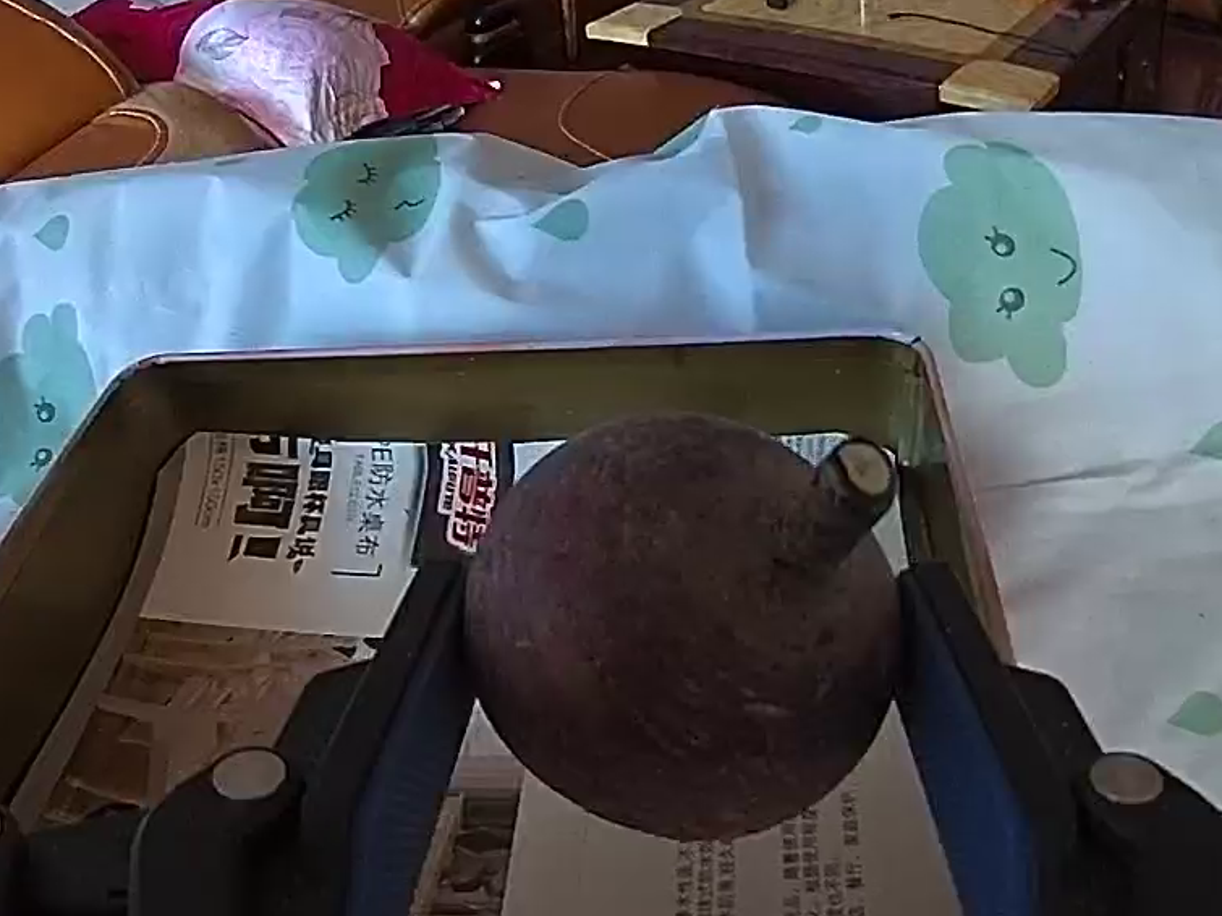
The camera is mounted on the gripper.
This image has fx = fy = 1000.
### How much is the width of the dark purple round fruit?
4.7 cm

